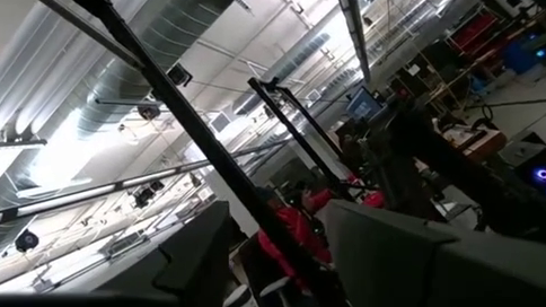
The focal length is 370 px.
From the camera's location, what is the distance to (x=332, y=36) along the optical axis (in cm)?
517.7

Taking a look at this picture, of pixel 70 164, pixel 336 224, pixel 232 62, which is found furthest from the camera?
pixel 232 62

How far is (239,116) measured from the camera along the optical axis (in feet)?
17.530

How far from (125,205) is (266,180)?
2.079 meters

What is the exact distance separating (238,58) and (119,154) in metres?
1.905

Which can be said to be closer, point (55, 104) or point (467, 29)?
point (55, 104)

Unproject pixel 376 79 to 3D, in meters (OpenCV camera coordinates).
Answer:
(1.486, -1.074, 5.437)

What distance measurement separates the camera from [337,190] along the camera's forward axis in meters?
2.111

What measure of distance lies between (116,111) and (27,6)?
1027mm

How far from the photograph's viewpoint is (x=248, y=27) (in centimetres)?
428.1

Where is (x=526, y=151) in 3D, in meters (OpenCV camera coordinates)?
(1.556, -0.011, 2.358)

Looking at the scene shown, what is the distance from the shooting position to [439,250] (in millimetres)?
64

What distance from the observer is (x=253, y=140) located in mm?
5421

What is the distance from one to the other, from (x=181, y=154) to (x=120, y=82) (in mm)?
2491

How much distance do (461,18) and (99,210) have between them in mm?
5718

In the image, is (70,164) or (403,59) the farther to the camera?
(403,59)

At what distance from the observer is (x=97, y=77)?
2628mm

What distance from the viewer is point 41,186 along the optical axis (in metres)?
3.094

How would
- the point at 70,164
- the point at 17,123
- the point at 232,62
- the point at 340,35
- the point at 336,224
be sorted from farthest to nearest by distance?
the point at 340,35 → the point at 232,62 → the point at 70,164 → the point at 17,123 → the point at 336,224

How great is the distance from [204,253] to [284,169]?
5.259m

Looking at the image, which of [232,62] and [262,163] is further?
[262,163]

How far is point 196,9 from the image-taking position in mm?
2727

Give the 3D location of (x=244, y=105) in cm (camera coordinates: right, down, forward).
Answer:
(-42.7, -69.6, 531.5)
